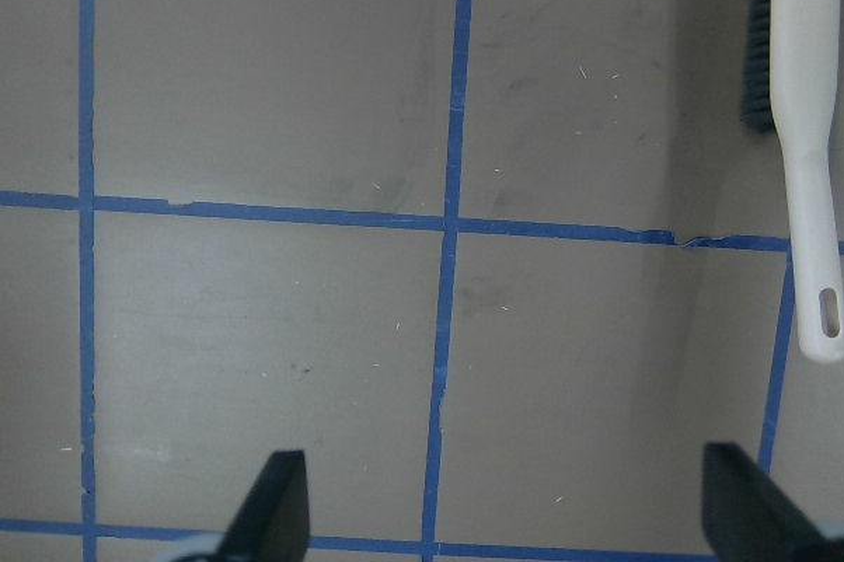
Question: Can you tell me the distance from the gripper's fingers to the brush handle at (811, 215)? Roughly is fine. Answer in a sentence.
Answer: It's 12 in.

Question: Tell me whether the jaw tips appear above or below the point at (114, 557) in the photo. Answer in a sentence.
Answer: In the photo, the jaw tips are above the point at (114, 557).

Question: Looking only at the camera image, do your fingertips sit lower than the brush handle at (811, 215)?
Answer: Yes.

